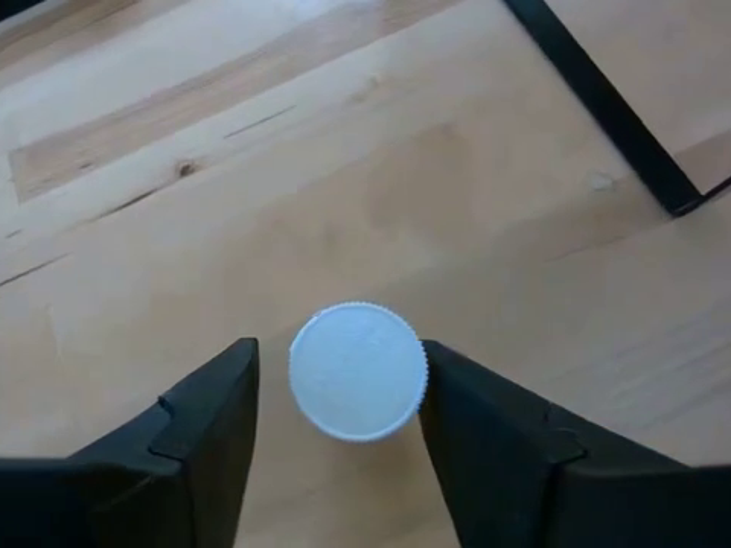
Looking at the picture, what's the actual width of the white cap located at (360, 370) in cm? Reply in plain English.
The width of the white cap located at (360, 370) is 2.5 cm.

